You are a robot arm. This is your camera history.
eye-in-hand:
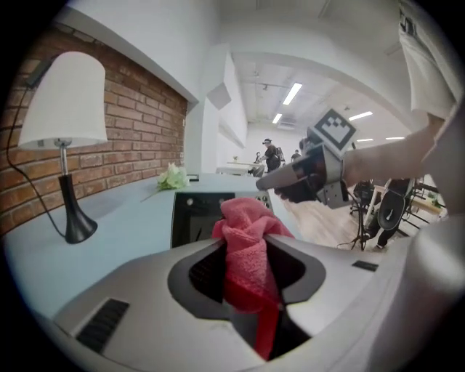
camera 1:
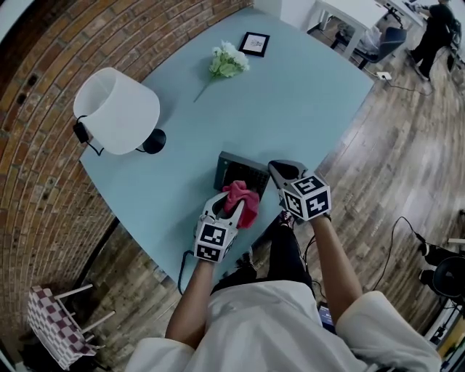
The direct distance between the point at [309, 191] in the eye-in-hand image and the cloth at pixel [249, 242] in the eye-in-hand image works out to sixteen centimetres.
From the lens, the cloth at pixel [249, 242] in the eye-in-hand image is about nine centimetres away.
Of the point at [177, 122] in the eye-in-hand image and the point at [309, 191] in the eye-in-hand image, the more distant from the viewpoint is the point at [177, 122] in the eye-in-hand image.
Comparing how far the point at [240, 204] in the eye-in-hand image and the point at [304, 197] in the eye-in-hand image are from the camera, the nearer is the point at [240, 204] in the eye-in-hand image.
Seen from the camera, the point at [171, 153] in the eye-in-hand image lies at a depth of eighty-one centimetres.
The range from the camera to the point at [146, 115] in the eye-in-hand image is fifty centimetres.
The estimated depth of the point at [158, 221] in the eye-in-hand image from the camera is twenty-three centimetres.
